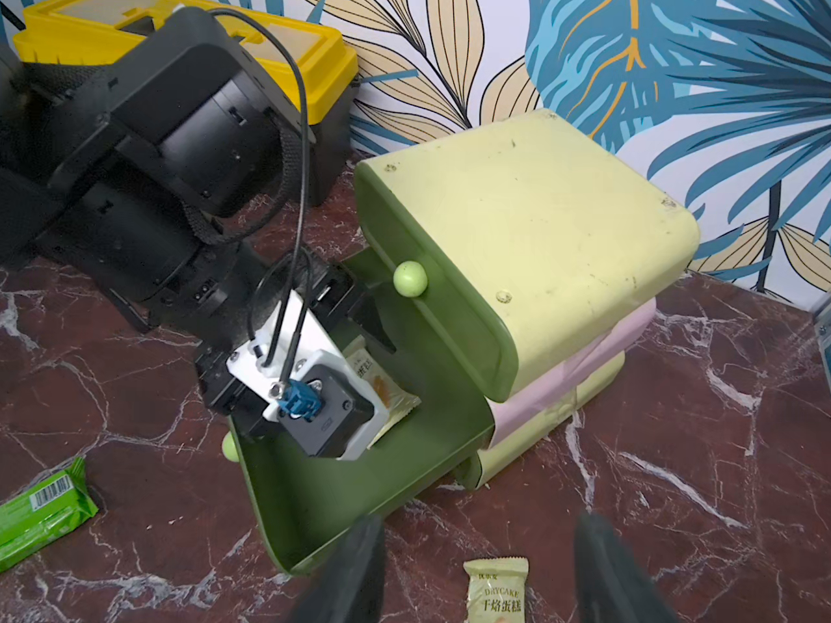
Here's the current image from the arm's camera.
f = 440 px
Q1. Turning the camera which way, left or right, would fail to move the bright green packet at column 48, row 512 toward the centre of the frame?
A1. right

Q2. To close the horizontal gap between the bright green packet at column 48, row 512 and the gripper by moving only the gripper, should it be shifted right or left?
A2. left

